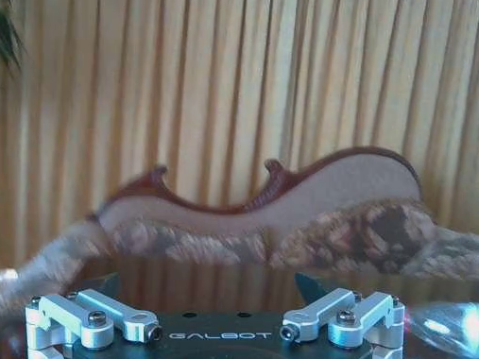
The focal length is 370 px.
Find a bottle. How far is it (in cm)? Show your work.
Position in the image: (453, 325)
Edge pixels: (447, 302), (447, 353)
Size in the image = 353 - 302 = 51 px
Actual size ~ 5.8 cm
Distance = focal length * actual size / size in the image = 370 * 5.8 / 51 = 42.1 cm
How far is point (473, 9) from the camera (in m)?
2.317
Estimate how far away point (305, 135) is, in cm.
236.6
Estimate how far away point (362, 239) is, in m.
1.599
